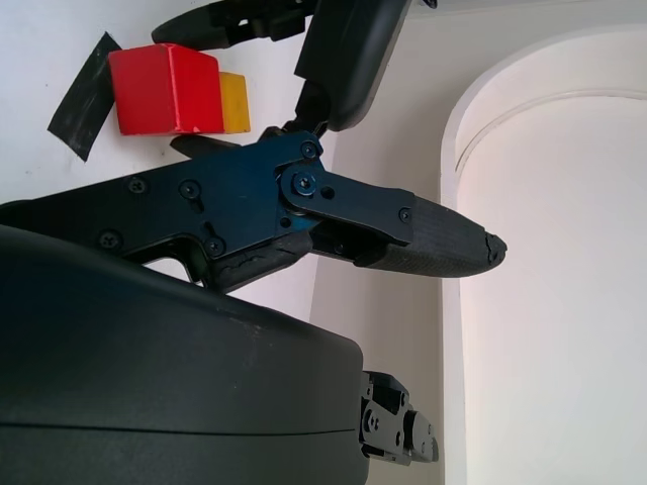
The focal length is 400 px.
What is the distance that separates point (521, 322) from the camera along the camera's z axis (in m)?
0.60

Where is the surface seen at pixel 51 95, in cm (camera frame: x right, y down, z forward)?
(-15.8, -8.4, 22.2)

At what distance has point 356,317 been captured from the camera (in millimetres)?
665

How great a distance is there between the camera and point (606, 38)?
0.71 m

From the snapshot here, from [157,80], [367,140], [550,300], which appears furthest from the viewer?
[367,140]

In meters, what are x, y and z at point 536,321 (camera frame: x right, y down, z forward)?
(0.308, 0.118, 0.594)

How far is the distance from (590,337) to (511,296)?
0.12 meters

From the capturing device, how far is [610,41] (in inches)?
27.91

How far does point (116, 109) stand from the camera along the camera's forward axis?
0.27 metres

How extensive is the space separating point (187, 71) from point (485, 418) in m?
0.56

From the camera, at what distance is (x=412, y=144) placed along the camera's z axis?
2.575 feet

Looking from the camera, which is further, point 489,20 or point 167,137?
point 489,20

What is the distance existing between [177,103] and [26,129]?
0.262 ft

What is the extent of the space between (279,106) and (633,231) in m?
0.58

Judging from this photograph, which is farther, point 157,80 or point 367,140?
point 367,140

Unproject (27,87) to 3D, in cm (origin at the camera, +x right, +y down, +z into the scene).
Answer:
(-16.2, -8.3, 21.0)

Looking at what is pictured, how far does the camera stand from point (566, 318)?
0.59 metres

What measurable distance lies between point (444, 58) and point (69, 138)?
2.646 ft

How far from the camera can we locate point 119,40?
0.890ft

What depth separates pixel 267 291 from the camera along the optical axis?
520 millimetres

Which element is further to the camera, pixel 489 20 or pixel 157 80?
pixel 489 20

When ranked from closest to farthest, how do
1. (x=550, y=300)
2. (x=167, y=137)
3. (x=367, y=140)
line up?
(x=167, y=137), (x=550, y=300), (x=367, y=140)

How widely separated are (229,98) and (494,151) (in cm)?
56.9
